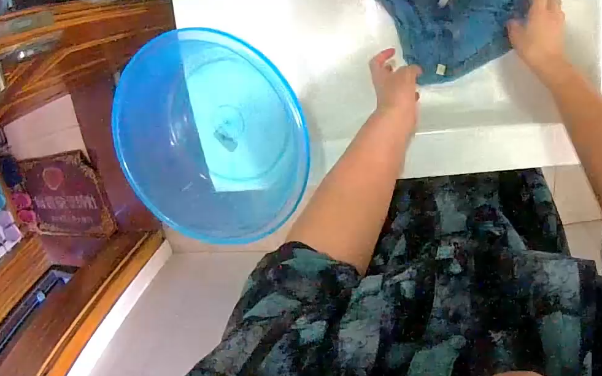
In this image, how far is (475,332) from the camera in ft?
0.74

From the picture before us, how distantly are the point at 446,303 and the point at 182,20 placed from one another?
532 millimetres

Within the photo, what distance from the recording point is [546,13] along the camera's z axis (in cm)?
37.7

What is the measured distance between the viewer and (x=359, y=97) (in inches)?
22.97

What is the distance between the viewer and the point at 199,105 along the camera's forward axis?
1.938 feet

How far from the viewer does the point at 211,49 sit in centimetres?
53.8

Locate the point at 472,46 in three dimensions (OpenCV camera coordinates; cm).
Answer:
(27.0, -23.2, 53.6)

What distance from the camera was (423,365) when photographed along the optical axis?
0.678ft

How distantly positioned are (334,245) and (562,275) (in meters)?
0.22

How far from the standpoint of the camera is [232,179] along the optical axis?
24.93 inches

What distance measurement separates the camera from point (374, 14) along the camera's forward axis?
551 millimetres

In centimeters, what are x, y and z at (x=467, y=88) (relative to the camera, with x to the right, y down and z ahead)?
(26.6, -16.3, 55.8)

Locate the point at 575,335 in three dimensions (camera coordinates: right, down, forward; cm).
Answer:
(15.9, 9.5, 17.3)

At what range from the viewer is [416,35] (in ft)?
1.84

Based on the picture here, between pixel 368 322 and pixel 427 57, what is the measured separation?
47.9 cm
